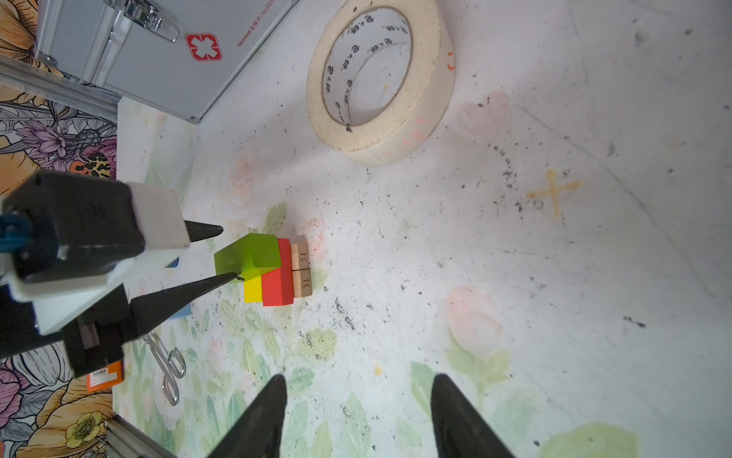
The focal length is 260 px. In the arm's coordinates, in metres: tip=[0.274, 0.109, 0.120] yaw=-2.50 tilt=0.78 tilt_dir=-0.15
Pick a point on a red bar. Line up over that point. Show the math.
Red bar: pixel (275, 280)
Spot straight below the gripper: (445, 324)
Error right in the picture ~ -0.149 m
Error up in the picture ~ 0.026 m
Picture right, in the arm's axes = (cos(yaw), sin(yaw)) = (cos(-2.50), sin(-2.50)) = (-0.801, -0.598)
Picture up, in the arm's axes = (-sin(yaw), cos(yaw)) = (0.598, -0.801)
Move = error right * picture right + error up * picture up = -0.149 * (-0.801, -0.598) + 0.026 * (0.598, -0.801) = (0.135, 0.068) m
Target = tip + move = (0.274, 0.109) + (0.135, 0.068) = (0.409, 0.177) m
Distance to move = sqrt(0.135**2 + 0.068**2) = 0.151 m
Lined up already (within 0.02 m)? 0.151 >= 0.02, so no
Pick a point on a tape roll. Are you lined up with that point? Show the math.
Tape roll: pixel (370, 26)
Spot straight below the gripper: (445, 324)
Error right in the picture ~ -0.045 m
Error up in the picture ~ 0.215 m
Picture right, in the arm's axes = (cos(yaw), sin(yaw)) = (cos(-2.50), sin(-2.50)) = (-0.801, -0.598)
Picture up, in the arm's axes = (-sin(yaw), cos(yaw)) = (0.598, -0.801)
Move = error right * picture right + error up * picture up = -0.045 * (-0.801, -0.598) + 0.215 * (0.598, -0.801) = (0.165, -0.145) m
Target = tip + move = (0.274, 0.109) + (0.165, -0.145) = (0.439, -0.036) m
Distance to move = sqrt(0.165**2 + (-0.145)**2) = 0.220 m
Lined up (within 0.02 m)? 0.220 >= 0.02, so no
